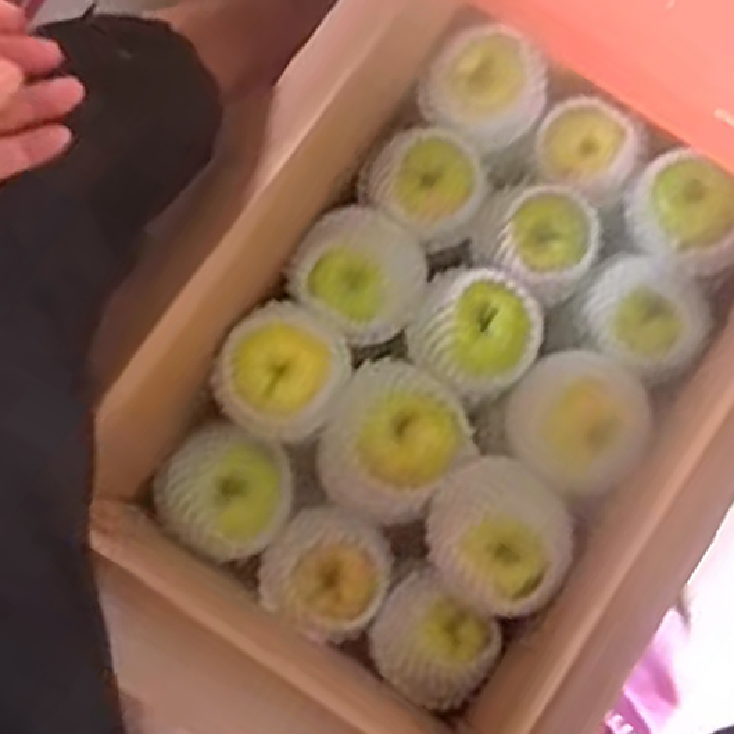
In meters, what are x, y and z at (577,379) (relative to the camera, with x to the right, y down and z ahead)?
(0.122, 0.007, 0.616)

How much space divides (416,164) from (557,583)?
265mm

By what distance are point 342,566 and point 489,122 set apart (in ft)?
0.95

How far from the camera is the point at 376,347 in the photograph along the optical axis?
0.67 meters

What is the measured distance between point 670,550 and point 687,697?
0.22 meters

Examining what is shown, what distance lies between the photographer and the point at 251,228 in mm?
575

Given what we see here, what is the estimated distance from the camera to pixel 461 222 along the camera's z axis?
662mm

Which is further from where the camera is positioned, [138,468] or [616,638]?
[138,468]

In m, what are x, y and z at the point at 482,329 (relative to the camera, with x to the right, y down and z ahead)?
(0.069, -0.022, 0.636)

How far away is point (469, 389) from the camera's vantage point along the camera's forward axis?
0.63 m

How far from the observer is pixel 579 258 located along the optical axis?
0.65 meters

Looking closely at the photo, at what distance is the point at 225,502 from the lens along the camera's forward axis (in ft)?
2.21

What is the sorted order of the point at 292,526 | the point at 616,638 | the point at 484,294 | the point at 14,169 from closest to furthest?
1. the point at 14,169
2. the point at 616,638
3. the point at 484,294
4. the point at 292,526

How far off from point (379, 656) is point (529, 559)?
0.13 meters

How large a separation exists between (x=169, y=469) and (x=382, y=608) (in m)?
0.16

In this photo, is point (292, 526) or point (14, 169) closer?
point (14, 169)

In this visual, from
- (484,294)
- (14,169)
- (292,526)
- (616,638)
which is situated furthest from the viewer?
(292,526)

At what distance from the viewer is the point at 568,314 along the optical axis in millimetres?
674

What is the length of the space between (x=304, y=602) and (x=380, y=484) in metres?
0.10

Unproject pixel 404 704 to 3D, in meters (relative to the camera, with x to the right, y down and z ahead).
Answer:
(0.024, 0.217, 0.695)

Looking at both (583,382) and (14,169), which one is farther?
(583,382)

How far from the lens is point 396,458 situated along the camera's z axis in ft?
2.05

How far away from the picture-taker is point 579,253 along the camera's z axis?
0.65 metres
